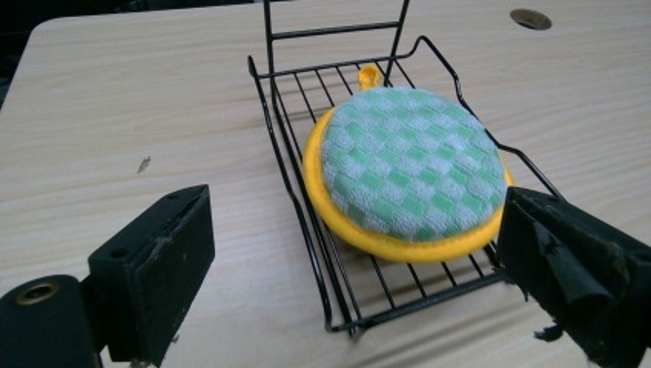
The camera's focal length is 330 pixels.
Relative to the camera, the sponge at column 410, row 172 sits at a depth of 17.4 cm.
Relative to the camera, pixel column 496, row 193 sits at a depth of 17.2 cm.
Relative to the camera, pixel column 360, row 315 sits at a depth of 19.0 cm.
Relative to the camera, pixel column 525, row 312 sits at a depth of 20.1 cm.
